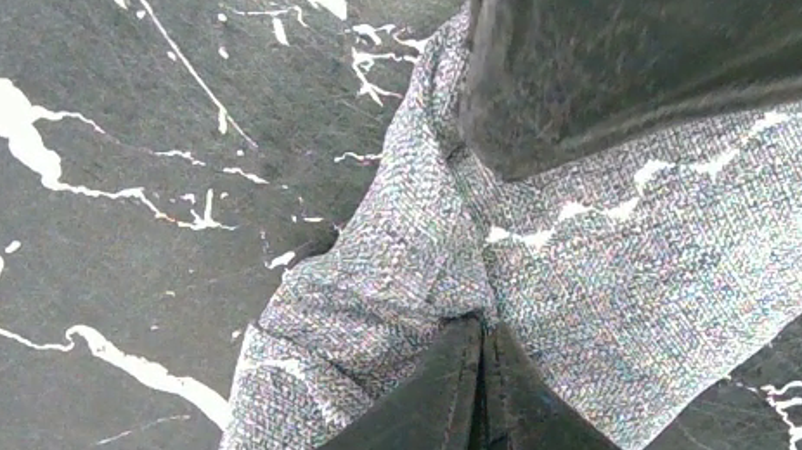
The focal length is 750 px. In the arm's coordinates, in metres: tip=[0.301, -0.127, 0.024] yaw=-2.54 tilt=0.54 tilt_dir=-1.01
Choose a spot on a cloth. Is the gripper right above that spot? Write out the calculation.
Cloth: at (645, 257)
Where the gripper would land: (479, 305)
Offset right in the picture ≈ 0.030 m
Offset up in the picture ≈ 0.017 m
Picture right, in the arm's axes = (cos(yaw), sin(yaw)) = (cos(-2.54), sin(-2.54)) = (-0.824, -0.566)
Picture up, in the arm's axes = (-sin(yaw), cos(yaw)) = (0.566, -0.824)
Move = offset right × picture right + offset up × picture up = 0.030 × (-0.824, -0.566) + 0.017 × (0.566, -0.824) = (-0.015, -0.031) m
New position = tip + move = (0.301, -0.127) + (-0.015, -0.031) = (0.286, -0.158) m
Distance to move = √((-0.015)² + (-0.031)²) = 0.034 m
Lined up (within 0.02 m)? 0.034 ≥ 0.02, so no
